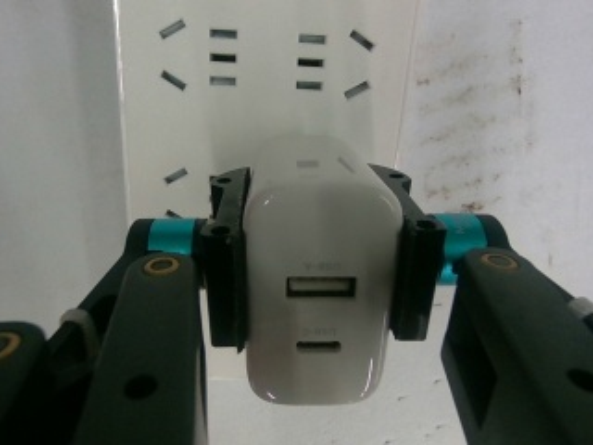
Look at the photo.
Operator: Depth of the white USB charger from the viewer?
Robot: 9 centimeters or so.
